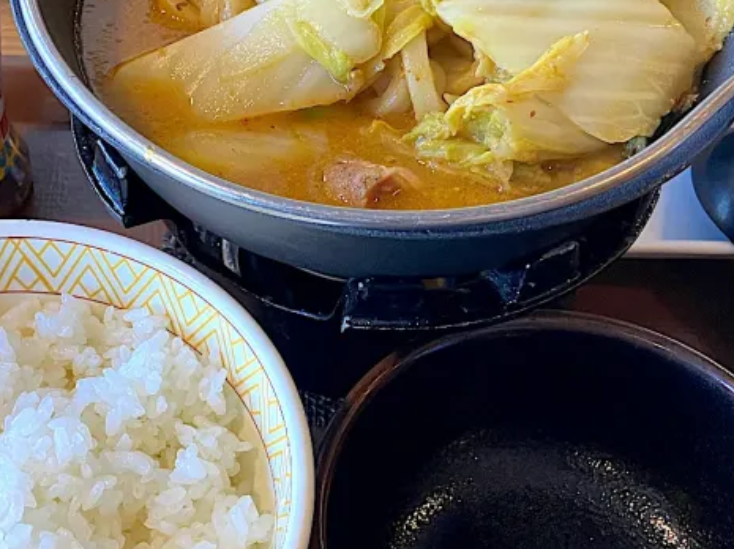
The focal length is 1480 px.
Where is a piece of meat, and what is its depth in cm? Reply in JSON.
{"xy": [365, 182], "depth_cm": 33.6}
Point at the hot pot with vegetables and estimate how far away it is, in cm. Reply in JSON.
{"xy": [384, 11], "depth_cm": 34.7}
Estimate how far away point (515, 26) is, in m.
0.340
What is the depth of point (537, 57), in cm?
33.9
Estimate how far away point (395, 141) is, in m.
0.351
